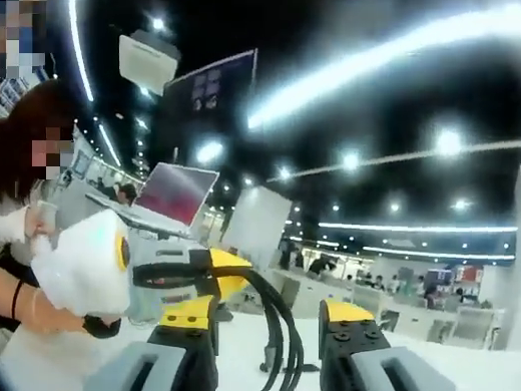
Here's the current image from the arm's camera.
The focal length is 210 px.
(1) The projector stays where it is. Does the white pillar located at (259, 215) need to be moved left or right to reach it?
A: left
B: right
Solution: A
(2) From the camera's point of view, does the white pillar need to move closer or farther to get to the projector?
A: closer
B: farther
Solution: A
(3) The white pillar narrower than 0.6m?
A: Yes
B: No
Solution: B
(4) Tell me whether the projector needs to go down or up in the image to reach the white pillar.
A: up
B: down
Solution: B
